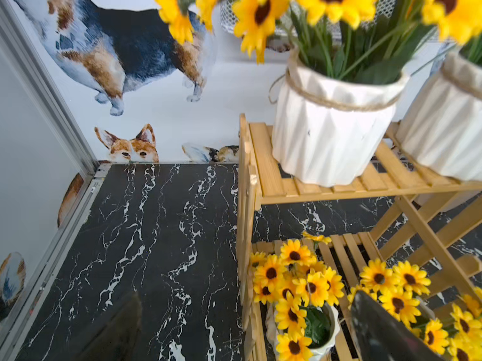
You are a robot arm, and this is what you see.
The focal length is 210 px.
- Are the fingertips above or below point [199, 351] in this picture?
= above
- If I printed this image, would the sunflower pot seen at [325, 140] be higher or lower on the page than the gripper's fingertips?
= higher
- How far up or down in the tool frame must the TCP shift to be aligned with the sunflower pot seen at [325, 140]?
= up by 0.044 metres
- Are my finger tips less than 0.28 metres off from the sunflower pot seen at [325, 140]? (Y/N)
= Y
